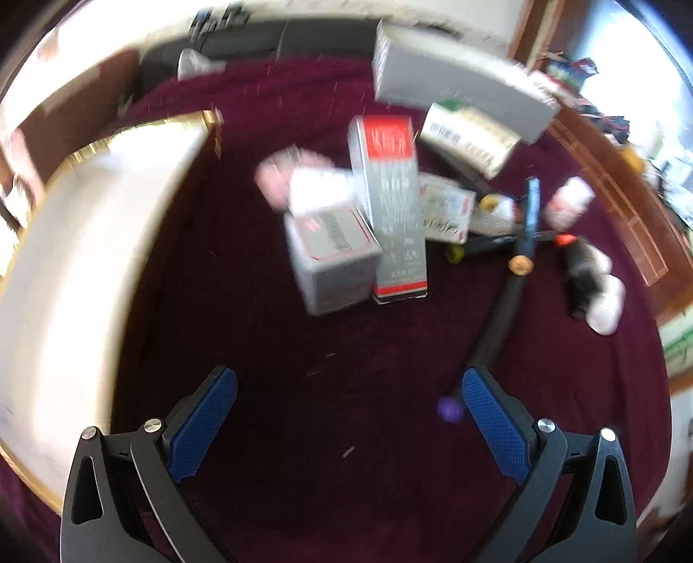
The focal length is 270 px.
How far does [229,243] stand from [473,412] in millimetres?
163

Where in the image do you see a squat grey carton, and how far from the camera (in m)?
[334, 256], 0.113 m

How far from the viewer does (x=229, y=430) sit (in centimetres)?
10.6

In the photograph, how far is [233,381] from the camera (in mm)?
101

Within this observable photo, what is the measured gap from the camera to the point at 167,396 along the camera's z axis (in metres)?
0.108

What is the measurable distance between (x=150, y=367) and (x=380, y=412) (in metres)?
0.126

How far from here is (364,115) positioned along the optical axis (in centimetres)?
25.9

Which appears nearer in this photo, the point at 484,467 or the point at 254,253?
the point at 484,467

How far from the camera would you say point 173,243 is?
0.489 feet

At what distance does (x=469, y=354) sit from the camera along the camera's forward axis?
0.138 m

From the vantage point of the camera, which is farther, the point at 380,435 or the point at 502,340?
the point at 502,340

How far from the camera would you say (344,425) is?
115 millimetres

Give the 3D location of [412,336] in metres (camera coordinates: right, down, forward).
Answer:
(0.036, 0.023, 0.140)

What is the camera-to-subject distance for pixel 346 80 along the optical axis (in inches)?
12.57

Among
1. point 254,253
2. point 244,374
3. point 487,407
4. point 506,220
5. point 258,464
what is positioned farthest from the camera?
point 506,220

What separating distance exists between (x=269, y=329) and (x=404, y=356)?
0.235 feet

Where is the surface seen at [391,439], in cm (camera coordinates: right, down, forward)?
(2.1, 7.0, 11.3)

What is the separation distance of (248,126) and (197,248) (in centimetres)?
16.8

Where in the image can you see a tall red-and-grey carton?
(390, 204)
